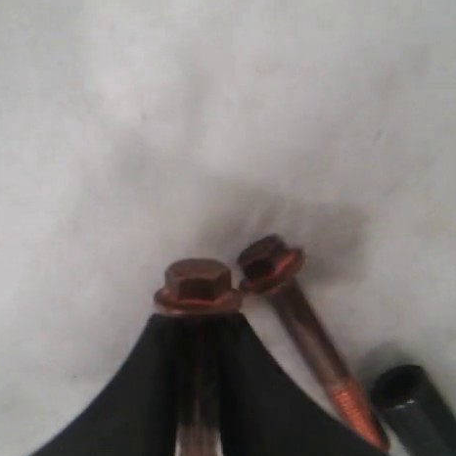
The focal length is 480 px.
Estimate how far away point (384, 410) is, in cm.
13.7
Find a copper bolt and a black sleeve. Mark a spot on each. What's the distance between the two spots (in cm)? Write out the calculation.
Copper bolt: pixel (194, 286), depth ~ 10.6 cm
Black sleeve: pixel (424, 420), depth ~ 13.4 cm
Offset in the image plane ~ 7.6 cm
Depth offset = 13.4 - 10.6 = 2.8 cm
Distance = sqrt(offset in the image plane**2 + depth offset**2) = sqrt(7.6**2 + 2.8**2) = 8.1 cm
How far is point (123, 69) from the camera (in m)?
0.125
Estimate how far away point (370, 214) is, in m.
0.134
